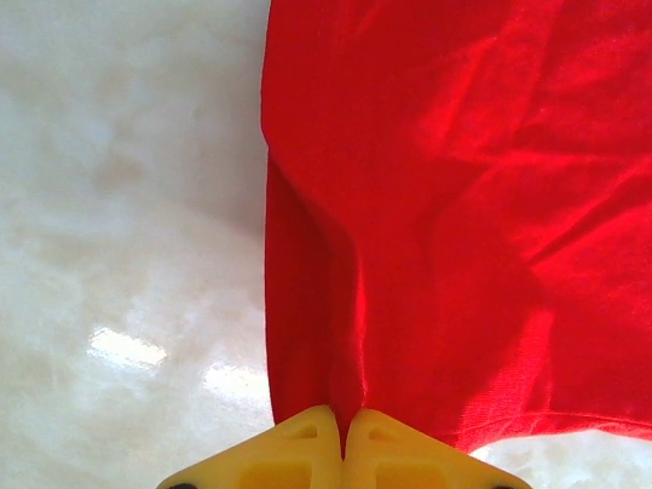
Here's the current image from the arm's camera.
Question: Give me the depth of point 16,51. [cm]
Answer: 12.8 centimeters

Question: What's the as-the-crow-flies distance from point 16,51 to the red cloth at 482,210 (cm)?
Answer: 13.9 centimeters

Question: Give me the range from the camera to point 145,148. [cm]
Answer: 13.6 centimeters

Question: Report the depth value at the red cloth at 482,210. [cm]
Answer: 15.2 centimeters

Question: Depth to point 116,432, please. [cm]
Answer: 15.0 centimeters

